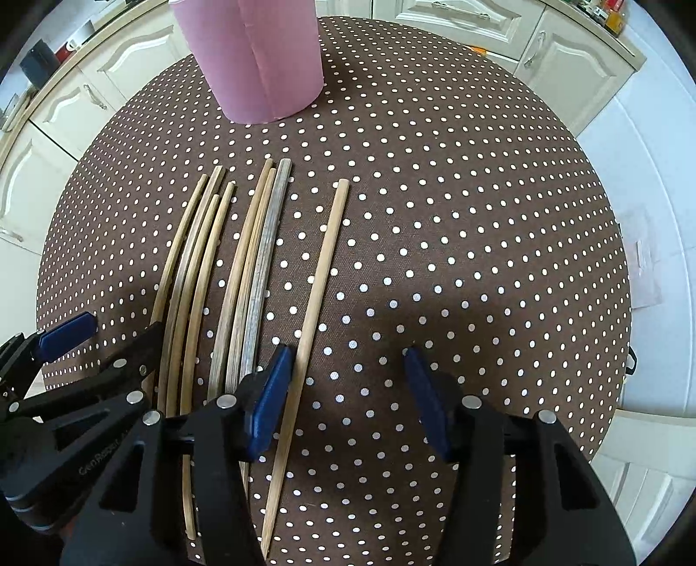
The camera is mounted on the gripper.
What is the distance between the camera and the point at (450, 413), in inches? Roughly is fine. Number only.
3
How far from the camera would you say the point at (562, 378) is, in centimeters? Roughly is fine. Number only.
11
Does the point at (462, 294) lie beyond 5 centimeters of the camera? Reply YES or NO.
YES
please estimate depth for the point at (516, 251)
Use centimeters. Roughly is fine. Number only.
12
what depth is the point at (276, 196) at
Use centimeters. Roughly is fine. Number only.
13
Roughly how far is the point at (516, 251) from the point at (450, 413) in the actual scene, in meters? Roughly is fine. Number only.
0.10
